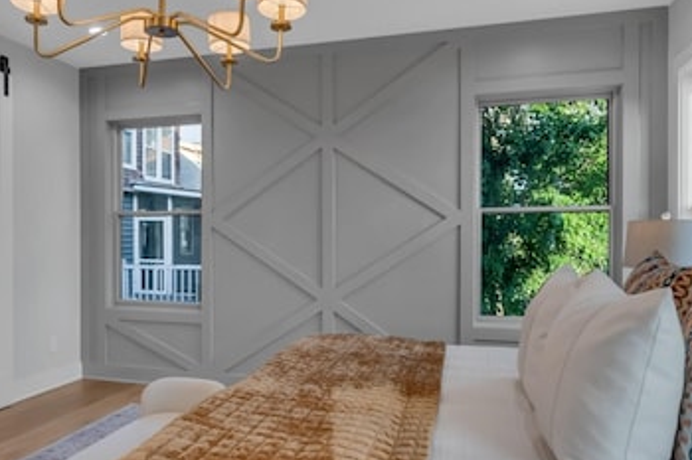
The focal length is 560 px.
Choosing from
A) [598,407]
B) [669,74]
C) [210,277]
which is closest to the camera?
[598,407]

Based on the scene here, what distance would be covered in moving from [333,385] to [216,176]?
2784 mm

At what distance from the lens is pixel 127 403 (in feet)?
12.6

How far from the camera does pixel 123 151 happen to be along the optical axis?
468cm

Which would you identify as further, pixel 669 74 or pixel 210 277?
pixel 210 277

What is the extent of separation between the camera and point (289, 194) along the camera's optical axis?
13.8 feet

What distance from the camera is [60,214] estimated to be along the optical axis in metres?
4.32

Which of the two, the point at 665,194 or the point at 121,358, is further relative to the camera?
the point at 121,358

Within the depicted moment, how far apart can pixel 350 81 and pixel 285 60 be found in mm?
527

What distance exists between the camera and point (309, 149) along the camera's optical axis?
4.15m

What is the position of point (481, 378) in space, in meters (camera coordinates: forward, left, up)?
(2.13, -0.48, -0.54)

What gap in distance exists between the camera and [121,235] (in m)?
4.68

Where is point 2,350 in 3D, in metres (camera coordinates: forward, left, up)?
(3.69, 2.42, -0.85)

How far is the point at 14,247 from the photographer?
3.84 meters

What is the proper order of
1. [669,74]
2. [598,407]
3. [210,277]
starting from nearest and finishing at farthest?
[598,407] → [669,74] → [210,277]

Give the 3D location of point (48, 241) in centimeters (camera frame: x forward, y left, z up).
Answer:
(418, 235, -9)

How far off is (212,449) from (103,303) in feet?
12.3

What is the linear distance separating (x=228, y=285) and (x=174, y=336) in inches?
25.4

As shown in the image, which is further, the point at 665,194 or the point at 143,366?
the point at 143,366

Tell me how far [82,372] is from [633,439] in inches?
175

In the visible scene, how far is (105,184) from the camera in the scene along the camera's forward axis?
456 cm

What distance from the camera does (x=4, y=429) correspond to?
326 cm

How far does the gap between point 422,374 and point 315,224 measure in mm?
2227
